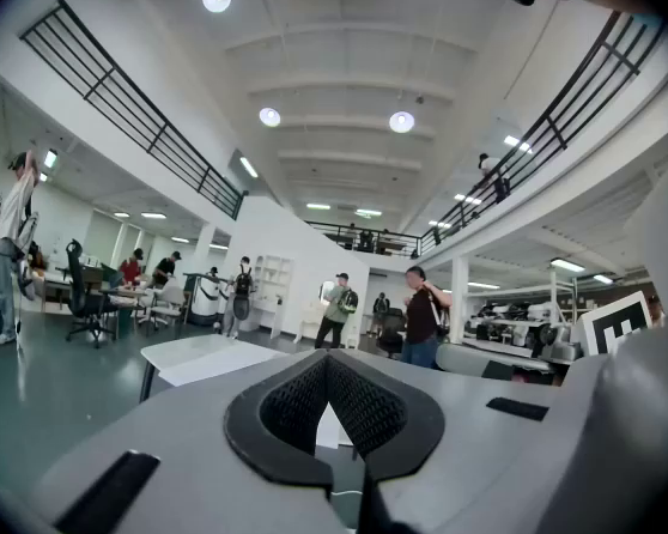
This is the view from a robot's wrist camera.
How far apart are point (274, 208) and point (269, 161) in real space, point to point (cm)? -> 213.1 cm
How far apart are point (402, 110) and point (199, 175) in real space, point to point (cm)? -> 458.2 cm
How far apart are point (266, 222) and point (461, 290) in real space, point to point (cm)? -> 423.9 cm
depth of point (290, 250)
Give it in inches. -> 151.1 in
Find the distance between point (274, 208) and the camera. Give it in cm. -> 400.3 cm
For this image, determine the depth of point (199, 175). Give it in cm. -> 271.5 cm
